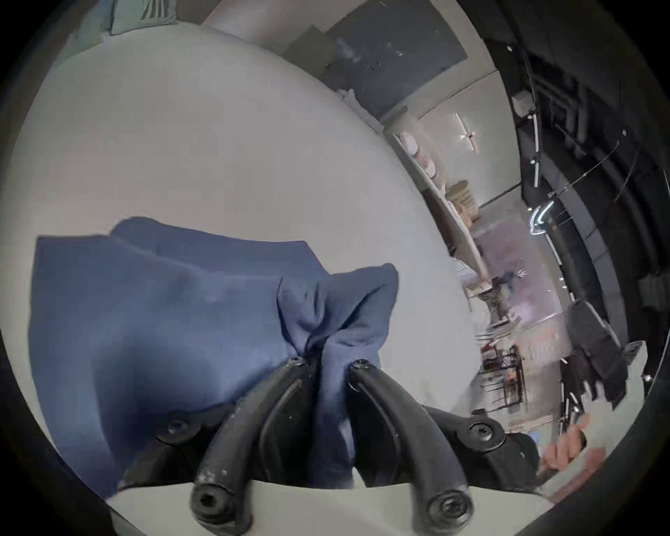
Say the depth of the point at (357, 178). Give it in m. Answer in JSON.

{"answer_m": 0.365}

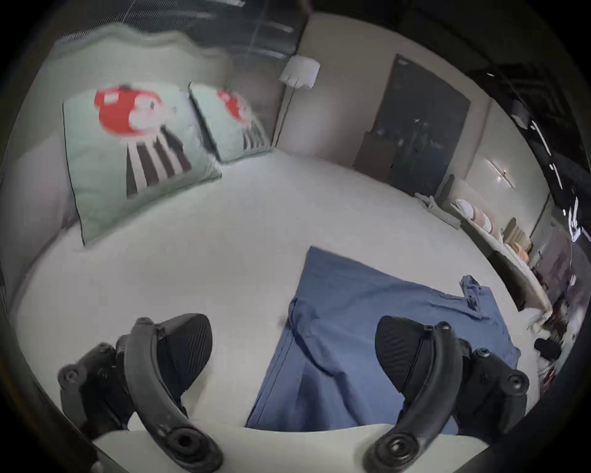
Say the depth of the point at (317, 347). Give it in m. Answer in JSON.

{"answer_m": 0.186}

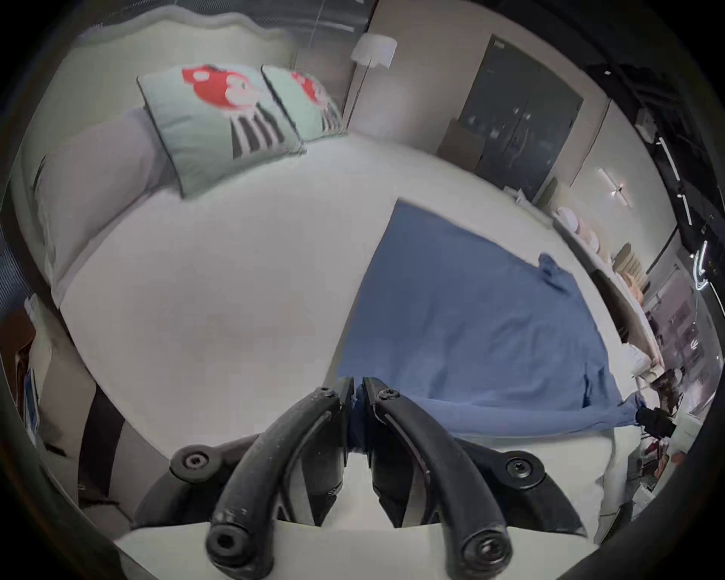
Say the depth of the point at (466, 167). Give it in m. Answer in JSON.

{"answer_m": 1.587}

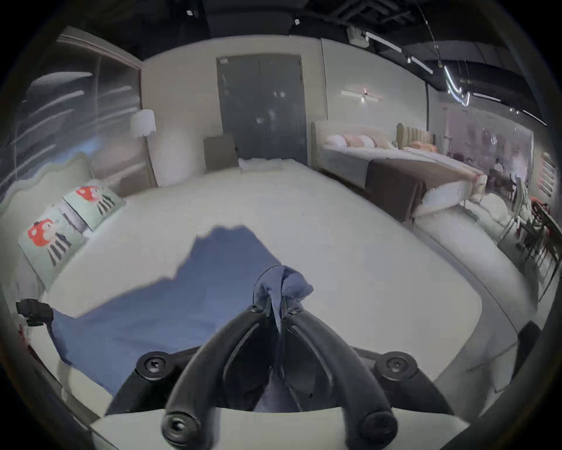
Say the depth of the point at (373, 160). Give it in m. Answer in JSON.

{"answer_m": 1.509}

